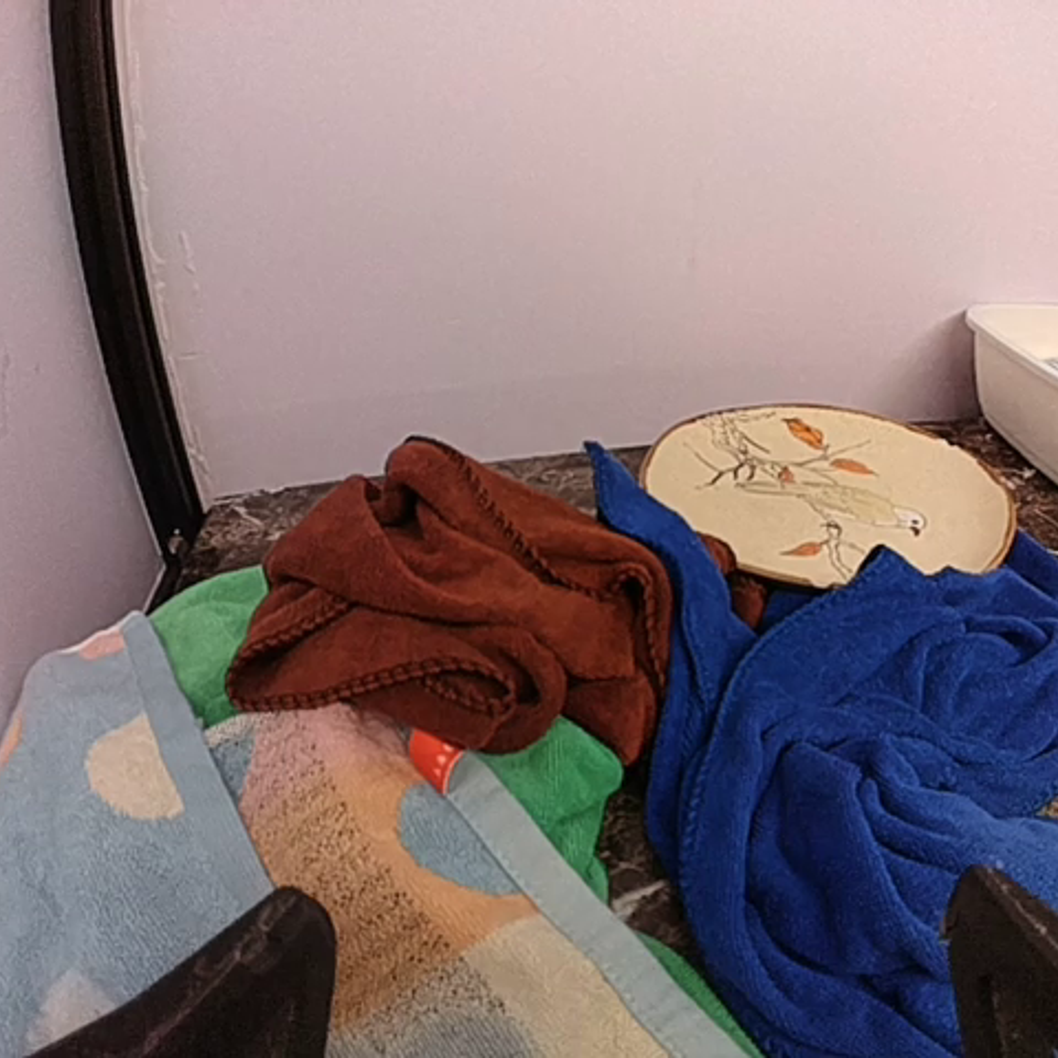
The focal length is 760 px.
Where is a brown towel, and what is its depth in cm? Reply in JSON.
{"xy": [450, 600], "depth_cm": 21.2}
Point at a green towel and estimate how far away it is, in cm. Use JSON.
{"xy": [563, 776], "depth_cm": 21.1}
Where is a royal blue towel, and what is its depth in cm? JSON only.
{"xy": [847, 832], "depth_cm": 17.3}
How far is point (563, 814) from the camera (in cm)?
20.5
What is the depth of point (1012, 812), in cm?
22.2
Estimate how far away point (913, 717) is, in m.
0.23
